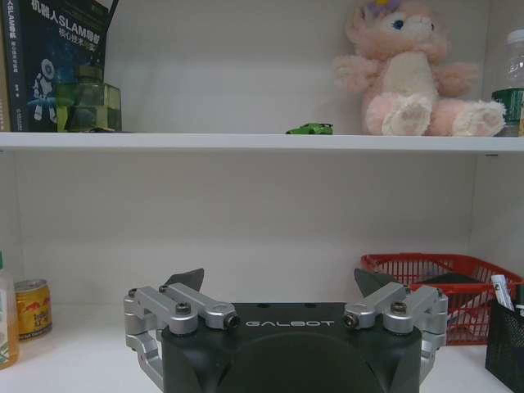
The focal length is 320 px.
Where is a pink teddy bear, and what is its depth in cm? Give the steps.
Location: (401, 42)
Edge pixels: (335, 66), (476, 69)
Size in pixels = √((476 − 335)² + (69 − 66)²) = 141 px
Actual size ≈ 24.6 cm
Depth = focal length × actual size / size in pixels = 320 × 24.6 / 141 = 55.8 cm
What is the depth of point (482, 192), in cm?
66.1
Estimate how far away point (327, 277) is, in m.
0.704
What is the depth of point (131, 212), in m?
0.677
